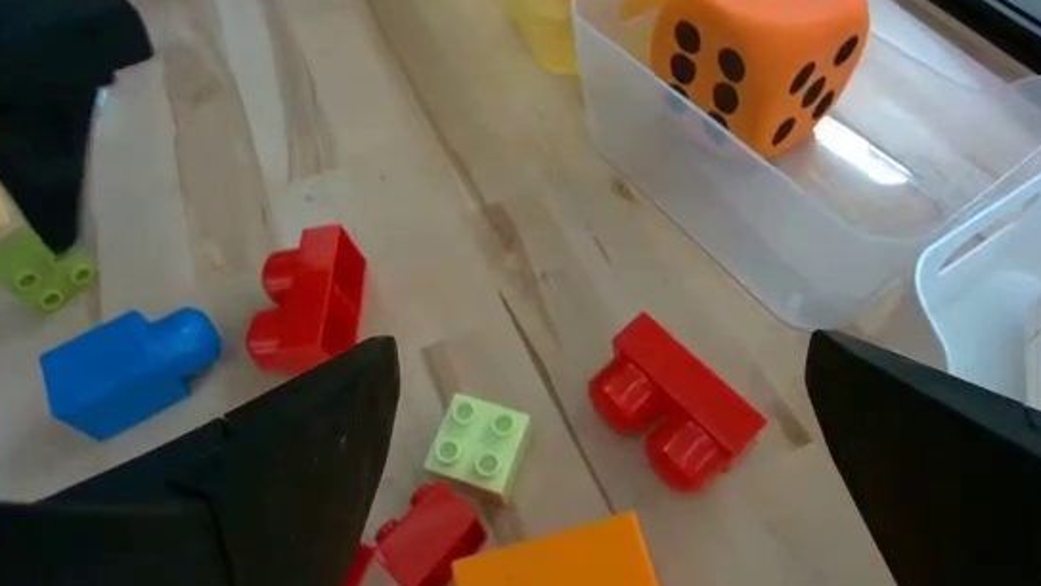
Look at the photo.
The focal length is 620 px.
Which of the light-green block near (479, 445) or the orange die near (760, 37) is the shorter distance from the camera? light-green block
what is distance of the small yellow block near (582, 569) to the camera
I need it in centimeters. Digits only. 19.8
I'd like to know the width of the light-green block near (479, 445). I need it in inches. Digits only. 1.3
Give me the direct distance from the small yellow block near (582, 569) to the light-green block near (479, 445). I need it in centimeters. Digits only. 6.0
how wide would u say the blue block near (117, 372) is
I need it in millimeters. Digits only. 41
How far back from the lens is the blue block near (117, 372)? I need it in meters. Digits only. 0.242
